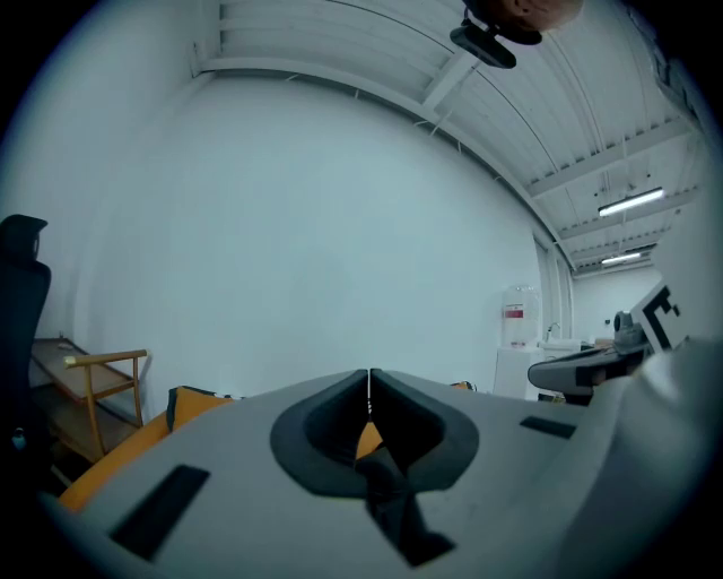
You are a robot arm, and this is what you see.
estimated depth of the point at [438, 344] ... 853 millimeters
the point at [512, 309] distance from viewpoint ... 1052 millimeters
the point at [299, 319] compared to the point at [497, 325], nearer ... the point at [299, 319]
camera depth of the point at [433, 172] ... 1053 millimeters
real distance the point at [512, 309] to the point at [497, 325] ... 167 millimeters
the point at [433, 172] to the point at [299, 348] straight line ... 1385 millimeters
